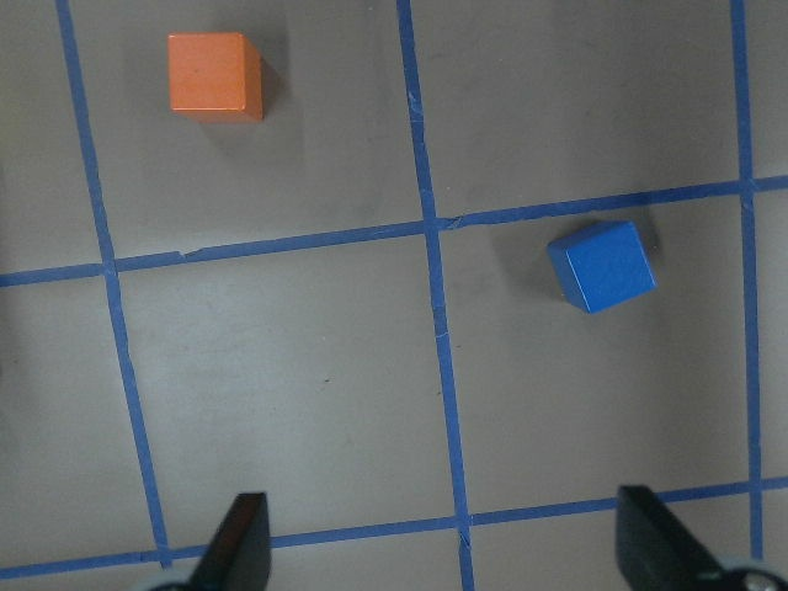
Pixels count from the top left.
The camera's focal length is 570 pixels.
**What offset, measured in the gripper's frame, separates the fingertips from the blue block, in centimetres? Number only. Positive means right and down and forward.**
+12.4, -5.4, +23.1

